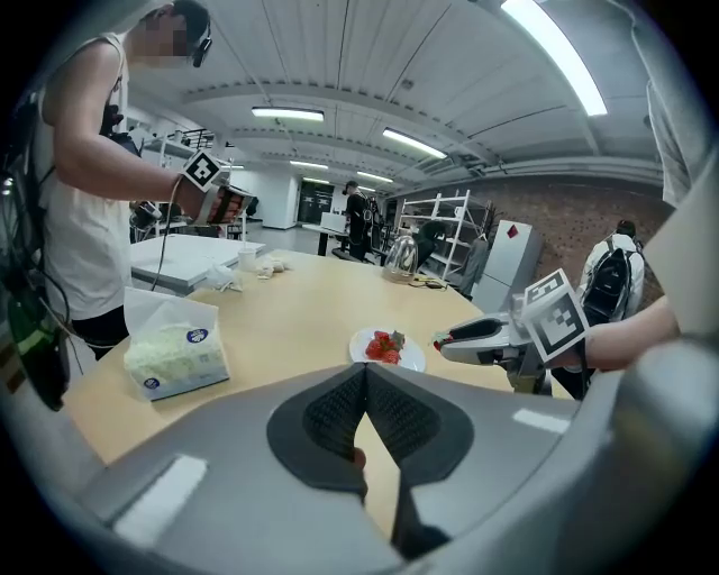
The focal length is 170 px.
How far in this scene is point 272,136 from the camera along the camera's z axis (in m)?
2.98

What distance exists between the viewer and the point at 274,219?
508.4 centimetres

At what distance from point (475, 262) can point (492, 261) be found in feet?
1.23

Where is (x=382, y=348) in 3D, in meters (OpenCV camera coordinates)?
(0.038, 0.119, 0.293)

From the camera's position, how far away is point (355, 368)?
9.9 cm

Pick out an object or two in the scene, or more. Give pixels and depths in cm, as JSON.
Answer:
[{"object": "plate", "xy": [408, 361], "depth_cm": 30.7}]

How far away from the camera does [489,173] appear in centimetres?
244.7

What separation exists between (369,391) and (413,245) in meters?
0.72

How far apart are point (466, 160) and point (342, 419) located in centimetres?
431.0

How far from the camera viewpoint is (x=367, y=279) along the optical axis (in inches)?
28.46

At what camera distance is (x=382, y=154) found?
3.62 meters

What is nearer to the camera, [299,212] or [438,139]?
[438,139]

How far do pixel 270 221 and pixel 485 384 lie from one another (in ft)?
20.63

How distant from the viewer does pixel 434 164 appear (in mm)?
3364

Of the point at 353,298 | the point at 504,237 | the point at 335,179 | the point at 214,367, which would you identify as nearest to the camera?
the point at 214,367

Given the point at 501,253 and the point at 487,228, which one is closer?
the point at 501,253

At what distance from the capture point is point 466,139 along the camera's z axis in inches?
82.23

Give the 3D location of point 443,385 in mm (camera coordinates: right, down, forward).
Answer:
(42, 54, 75)
